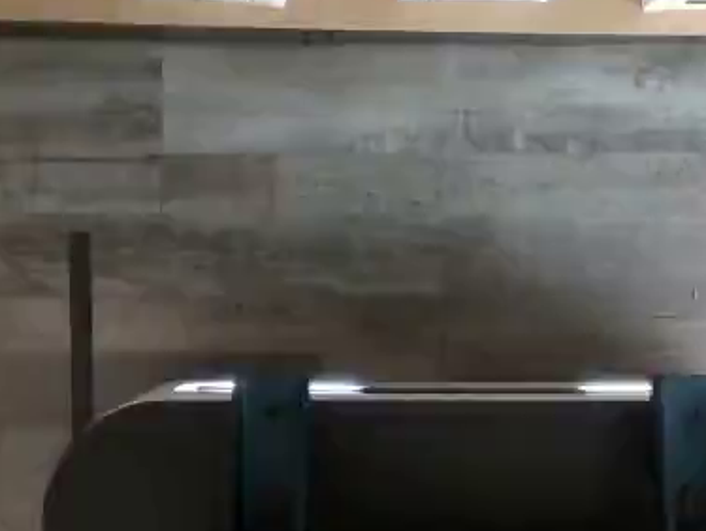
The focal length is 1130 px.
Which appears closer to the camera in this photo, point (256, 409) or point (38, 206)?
point (256, 409)

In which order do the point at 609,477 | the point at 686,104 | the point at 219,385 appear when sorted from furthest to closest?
the point at 686,104 → the point at 219,385 → the point at 609,477

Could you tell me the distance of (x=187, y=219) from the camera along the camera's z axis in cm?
100.3

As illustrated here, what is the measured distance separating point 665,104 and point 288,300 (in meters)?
0.371

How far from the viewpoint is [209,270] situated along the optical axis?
1002 millimetres

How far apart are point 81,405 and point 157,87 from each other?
0.943 ft

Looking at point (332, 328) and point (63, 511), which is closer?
point (63, 511)

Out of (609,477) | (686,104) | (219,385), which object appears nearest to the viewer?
(609,477)

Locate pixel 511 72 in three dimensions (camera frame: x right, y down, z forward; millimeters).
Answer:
(139, -169, 985)

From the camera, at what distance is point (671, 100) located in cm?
97.8

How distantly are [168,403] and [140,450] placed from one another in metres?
0.031

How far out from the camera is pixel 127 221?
1005 millimetres

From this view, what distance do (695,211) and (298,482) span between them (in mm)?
504

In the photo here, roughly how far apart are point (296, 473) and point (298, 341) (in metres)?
0.367

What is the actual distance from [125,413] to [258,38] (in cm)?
43.9

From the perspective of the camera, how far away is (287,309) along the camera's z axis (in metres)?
0.999

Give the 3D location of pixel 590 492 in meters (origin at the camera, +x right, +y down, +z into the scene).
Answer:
(0.133, 0.127, 0.636)

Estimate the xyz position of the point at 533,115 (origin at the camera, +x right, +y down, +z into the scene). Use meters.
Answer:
(0.158, -0.131, 0.984)

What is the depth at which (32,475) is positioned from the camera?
3.333 feet

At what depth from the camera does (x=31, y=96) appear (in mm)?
1007

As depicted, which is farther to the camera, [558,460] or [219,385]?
[219,385]

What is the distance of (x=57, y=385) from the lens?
1.013 m

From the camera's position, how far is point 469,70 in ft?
3.240
